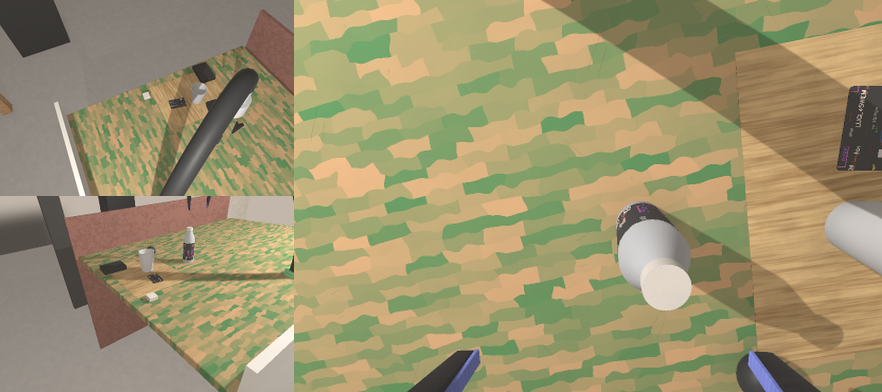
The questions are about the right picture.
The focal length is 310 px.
Q: Is the bottle at [649, 248] beyond where the jaws end up after a 8 centimeters advance along their pointing direction? Write 1 for yes and 0 for no.
A: 1
Q: Looking down from my wrist, is the cup at [879, 233] off to my left? Write 1 for yes and 0 for no.
A: 0
Q: how much do we shift the wrist sideways to center the fingers on the bottle at [649, 248]
A: 2.6 centimeters to the right
